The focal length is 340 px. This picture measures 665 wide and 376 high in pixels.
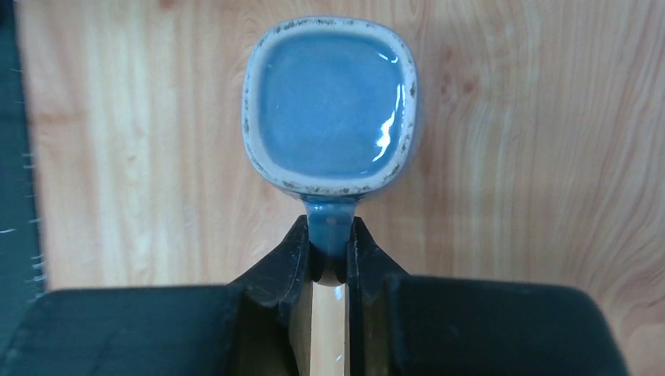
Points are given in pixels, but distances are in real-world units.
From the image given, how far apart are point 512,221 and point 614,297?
5.6cm

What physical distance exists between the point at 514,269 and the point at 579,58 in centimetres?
10.2

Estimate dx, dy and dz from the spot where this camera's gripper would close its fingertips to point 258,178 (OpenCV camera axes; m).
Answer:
(-0.034, -0.022, 0.042)

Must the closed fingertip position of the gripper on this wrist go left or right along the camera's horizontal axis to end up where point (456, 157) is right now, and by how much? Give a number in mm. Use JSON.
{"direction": "right", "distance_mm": 68}

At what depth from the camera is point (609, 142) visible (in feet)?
0.490

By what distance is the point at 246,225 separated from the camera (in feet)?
0.644

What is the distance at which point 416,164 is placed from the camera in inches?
6.71

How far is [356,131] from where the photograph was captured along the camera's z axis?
0.262ft

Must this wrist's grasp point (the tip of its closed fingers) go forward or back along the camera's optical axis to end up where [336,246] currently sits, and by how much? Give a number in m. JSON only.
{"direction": "back", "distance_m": 0.043}

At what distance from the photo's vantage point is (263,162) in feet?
0.274

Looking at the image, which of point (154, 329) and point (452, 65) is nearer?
point (154, 329)

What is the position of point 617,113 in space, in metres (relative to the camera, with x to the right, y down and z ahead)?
(0.128, -0.032, 0.148)

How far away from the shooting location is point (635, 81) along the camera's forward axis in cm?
14.5

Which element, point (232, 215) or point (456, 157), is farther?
point (232, 215)

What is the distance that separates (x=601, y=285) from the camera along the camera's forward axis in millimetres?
155

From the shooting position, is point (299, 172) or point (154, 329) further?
point (299, 172)

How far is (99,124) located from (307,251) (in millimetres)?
189

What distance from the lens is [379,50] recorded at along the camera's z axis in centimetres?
7.8

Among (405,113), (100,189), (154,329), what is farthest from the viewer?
(100,189)

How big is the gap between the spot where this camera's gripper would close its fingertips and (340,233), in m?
0.046

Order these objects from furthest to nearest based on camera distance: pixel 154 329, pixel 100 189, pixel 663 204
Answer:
1. pixel 100 189
2. pixel 663 204
3. pixel 154 329

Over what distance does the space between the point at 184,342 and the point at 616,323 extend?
0.651 feet

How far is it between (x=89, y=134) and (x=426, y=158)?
212 mm

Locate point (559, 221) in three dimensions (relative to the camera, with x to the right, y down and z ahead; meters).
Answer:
(0.108, 0.017, 0.157)

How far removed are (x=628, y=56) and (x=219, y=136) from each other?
203 millimetres

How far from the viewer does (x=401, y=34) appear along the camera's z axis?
0.166 meters

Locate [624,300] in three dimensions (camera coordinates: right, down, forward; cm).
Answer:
(13.6, 5.3, 15.3)
